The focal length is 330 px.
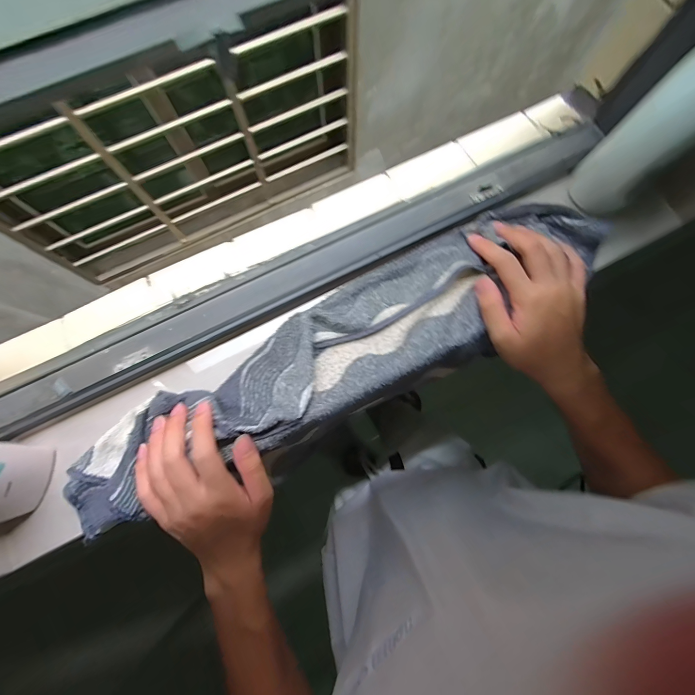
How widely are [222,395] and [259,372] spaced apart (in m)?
0.039

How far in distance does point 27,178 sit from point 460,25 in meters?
1.499

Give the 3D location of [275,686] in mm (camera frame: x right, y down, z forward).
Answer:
(-66, 311, 306)

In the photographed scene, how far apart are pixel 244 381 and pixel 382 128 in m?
1.404

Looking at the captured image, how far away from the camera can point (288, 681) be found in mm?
317

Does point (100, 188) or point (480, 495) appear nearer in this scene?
point (480, 495)

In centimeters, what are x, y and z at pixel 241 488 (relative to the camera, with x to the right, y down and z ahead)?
(-9.6, 12.7, 30.1)

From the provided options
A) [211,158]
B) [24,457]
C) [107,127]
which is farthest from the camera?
[211,158]

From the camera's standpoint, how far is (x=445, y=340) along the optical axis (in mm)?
331

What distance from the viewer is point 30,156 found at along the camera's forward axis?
100.2cm

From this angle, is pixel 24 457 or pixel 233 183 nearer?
pixel 24 457

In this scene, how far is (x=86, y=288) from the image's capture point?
137.9 cm

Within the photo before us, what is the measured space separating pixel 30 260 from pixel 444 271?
1.431 meters

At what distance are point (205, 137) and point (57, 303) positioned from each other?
35.44 inches

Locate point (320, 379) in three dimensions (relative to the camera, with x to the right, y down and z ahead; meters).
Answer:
(-0.027, 0.031, 0.324)

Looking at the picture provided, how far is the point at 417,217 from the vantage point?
0.369 meters

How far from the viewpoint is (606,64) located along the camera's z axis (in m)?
0.369

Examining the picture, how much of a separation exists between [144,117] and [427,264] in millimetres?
1142

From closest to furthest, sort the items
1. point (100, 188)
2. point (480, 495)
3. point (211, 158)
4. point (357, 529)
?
point (480, 495) < point (357, 529) < point (100, 188) < point (211, 158)

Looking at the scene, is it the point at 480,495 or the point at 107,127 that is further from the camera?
the point at 107,127

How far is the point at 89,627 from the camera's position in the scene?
2.702 ft

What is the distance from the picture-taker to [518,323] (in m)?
0.320

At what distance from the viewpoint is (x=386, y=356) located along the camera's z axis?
32.9 centimetres
